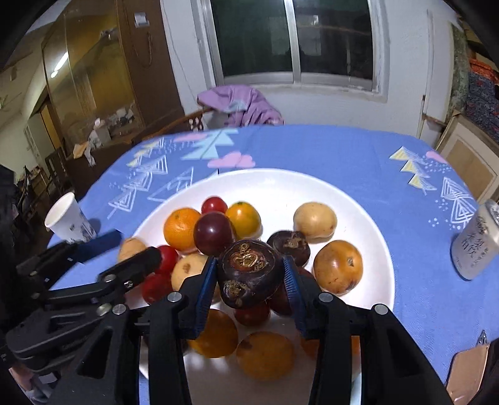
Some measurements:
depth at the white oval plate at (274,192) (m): 0.228
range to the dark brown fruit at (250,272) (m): 0.108
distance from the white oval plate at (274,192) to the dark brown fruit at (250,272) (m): 0.137
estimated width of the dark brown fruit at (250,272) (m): 0.042
